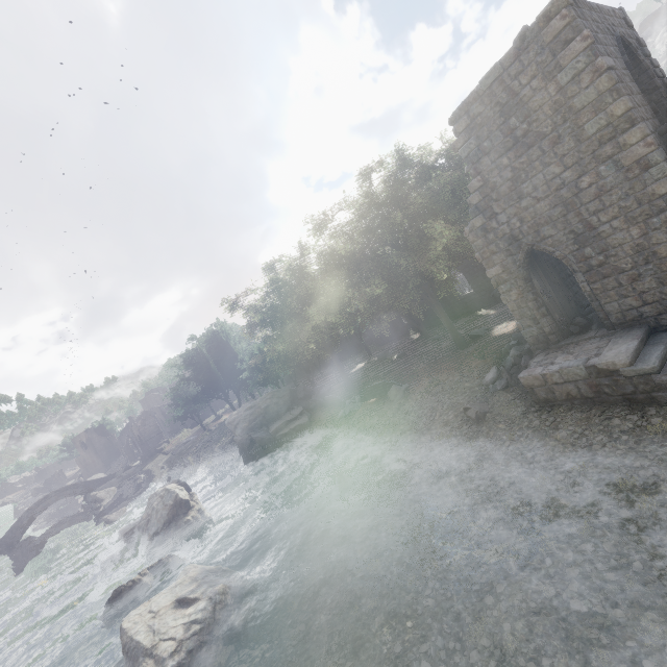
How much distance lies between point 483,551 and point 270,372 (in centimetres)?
2701

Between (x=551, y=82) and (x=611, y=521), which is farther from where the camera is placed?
(x=551, y=82)

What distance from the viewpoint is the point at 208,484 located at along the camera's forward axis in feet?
97.0

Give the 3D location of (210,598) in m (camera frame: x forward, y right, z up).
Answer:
(11.18, -4.14, -8.89)

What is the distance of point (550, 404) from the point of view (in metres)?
12.0

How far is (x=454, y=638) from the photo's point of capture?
748cm

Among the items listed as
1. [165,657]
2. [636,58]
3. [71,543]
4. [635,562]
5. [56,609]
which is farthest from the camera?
[71,543]

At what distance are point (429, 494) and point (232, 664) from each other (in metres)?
8.04

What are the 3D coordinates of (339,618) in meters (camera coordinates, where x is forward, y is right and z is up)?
(9.62, 0.17, -8.23)

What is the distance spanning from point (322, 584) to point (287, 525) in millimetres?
5257

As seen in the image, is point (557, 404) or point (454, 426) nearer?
point (557, 404)

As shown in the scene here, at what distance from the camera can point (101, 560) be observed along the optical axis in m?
23.3

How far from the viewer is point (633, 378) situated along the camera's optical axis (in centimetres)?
970

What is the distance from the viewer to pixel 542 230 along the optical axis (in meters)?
11.9

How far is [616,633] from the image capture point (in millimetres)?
6070

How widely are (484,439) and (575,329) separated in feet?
18.5

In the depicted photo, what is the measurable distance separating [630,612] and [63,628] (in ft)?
85.8

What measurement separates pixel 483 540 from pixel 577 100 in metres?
12.9

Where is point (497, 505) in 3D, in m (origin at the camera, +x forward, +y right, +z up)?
(9.95, 4.90, -5.15)

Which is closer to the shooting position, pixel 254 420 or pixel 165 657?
pixel 165 657

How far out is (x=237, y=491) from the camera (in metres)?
24.6

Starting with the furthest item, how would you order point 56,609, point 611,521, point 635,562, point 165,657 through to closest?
point 56,609 → point 165,657 → point 611,521 → point 635,562

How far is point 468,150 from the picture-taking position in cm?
1253
